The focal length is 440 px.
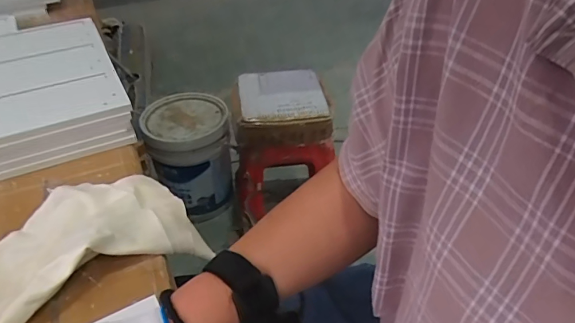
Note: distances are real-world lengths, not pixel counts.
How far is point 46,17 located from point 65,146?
29.00 inches

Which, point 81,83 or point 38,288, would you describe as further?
point 81,83

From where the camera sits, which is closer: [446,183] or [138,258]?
[446,183]

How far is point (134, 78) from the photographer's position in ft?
8.802

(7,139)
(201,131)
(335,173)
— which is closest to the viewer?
(335,173)

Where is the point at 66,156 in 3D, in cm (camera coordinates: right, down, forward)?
(-31.9, -0.8, 63.4)

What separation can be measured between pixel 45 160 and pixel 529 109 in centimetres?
62.3

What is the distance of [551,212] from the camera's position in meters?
0.192

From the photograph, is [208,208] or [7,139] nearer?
[7,139]

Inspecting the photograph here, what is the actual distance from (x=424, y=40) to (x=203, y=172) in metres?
1.425

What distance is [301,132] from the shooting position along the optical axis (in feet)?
4.274

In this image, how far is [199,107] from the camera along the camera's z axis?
168.4 centimetres

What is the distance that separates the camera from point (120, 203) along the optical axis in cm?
52.8

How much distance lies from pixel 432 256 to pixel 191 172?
4.648ft

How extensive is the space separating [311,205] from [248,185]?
1021mm

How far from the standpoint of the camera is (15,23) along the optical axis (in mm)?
1115

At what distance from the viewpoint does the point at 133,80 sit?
105.41 inches

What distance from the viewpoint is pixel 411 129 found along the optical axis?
0.282m

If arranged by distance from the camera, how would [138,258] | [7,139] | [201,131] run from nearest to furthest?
[138,258] → [7,139] → [201,131]

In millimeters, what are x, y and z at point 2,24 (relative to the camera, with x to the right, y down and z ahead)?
(-694, -333, 1071)

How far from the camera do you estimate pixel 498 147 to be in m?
0.216

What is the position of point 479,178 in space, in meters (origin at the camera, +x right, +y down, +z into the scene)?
(0.098, 0.009, 0.227)

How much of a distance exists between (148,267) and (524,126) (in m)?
0.403
